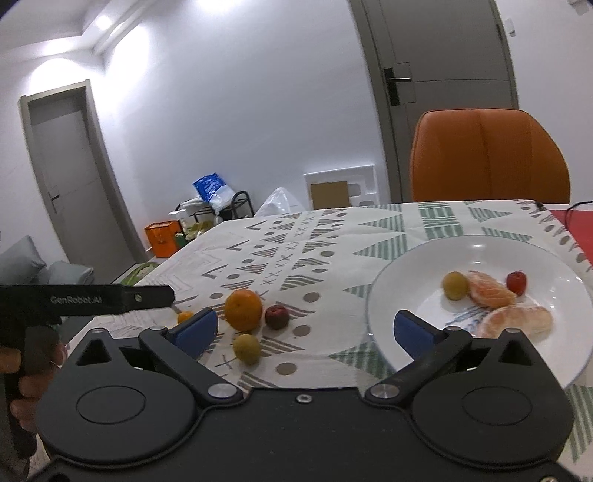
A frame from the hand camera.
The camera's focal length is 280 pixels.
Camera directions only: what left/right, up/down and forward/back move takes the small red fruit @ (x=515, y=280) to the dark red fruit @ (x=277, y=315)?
left by 225 mm / down by 36 mm / forward by 63 mm
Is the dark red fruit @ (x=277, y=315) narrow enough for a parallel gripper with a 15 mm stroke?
no
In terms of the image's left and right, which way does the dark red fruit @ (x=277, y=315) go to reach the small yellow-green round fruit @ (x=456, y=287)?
right
